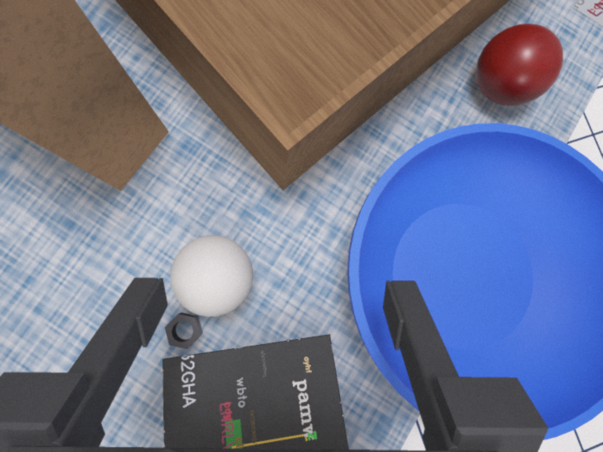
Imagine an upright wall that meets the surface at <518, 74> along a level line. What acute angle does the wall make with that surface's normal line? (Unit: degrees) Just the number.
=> 50
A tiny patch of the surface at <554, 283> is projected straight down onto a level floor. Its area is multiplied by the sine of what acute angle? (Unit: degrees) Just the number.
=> 55
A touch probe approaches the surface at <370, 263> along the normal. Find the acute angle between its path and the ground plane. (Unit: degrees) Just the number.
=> 47
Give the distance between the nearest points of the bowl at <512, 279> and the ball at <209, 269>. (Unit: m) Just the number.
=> 0.047
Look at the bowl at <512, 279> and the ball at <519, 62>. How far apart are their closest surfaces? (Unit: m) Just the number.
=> 0.031
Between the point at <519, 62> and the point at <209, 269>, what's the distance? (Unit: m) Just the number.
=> 0.188
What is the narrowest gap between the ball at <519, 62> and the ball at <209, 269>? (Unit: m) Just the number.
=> 0.163
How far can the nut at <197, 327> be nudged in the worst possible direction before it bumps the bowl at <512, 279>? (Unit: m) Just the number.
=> 0.080
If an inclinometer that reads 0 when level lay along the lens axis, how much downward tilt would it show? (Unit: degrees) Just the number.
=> 81
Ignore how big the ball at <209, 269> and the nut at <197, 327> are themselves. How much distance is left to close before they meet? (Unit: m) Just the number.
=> 0.007
